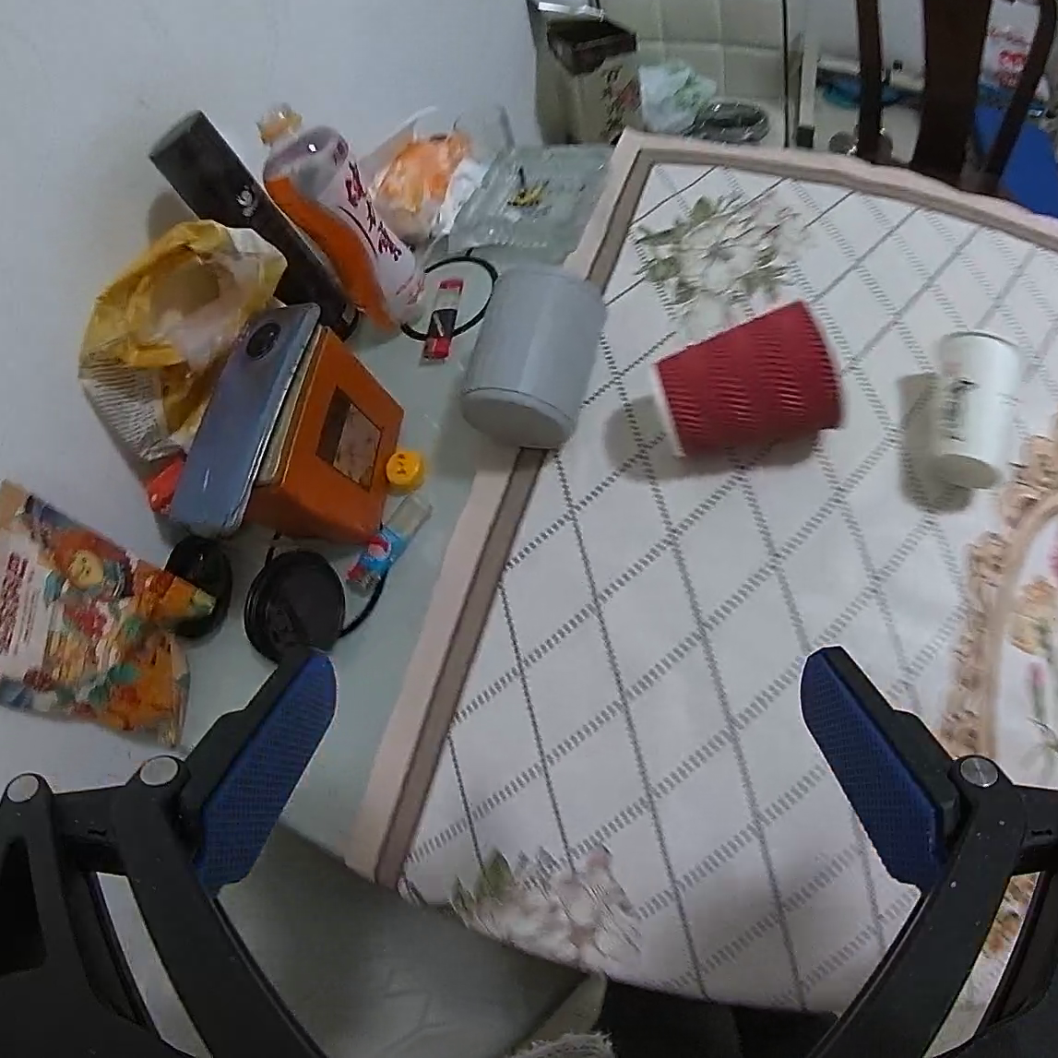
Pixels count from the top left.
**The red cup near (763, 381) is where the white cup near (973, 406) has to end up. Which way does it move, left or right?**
left

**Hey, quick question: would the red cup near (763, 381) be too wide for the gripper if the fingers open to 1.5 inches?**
yes

